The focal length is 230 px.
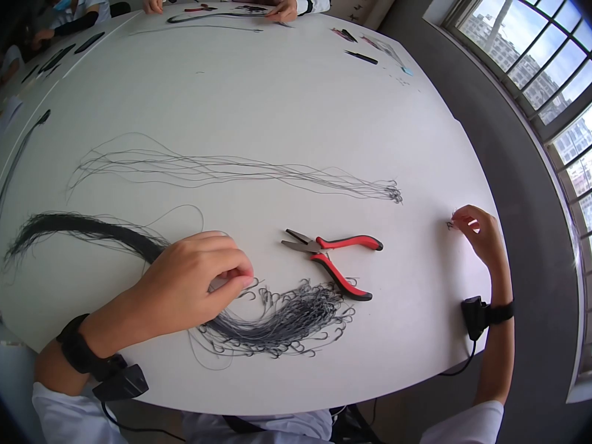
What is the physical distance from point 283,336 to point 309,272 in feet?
0.246

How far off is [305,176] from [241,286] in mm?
163

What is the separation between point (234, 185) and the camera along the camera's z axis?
25.9cm

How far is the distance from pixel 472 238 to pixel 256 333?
1.112ft

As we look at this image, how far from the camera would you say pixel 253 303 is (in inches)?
8.64

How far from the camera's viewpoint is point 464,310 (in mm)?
272

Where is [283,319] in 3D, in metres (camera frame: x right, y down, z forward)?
(-0.014, 0.100, 0.218)

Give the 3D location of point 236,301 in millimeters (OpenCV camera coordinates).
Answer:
(-61, 81, 216)

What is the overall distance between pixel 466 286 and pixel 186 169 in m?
0.461

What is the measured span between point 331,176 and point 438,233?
0.203 metres

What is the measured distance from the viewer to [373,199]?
30.6 centimetres

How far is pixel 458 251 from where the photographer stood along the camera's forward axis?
31.7 centimetres

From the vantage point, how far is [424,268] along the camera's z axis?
0.942 ft

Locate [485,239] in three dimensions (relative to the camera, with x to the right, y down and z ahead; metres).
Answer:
(0.289, 0.026, 0.259)

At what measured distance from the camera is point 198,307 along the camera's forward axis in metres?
0.157

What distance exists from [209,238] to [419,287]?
0.271 meters

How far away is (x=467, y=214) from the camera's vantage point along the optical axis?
0.990 ft

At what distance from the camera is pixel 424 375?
0.226 m
